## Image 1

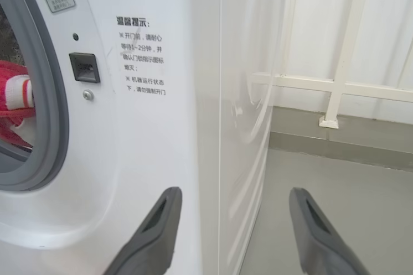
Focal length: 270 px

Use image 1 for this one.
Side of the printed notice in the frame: left.
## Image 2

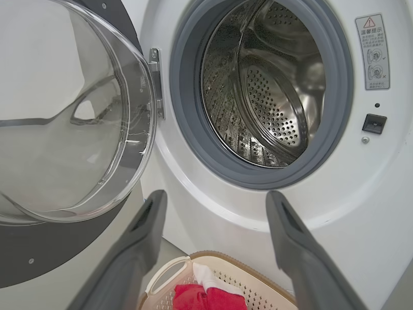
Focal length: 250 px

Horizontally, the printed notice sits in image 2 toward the right.
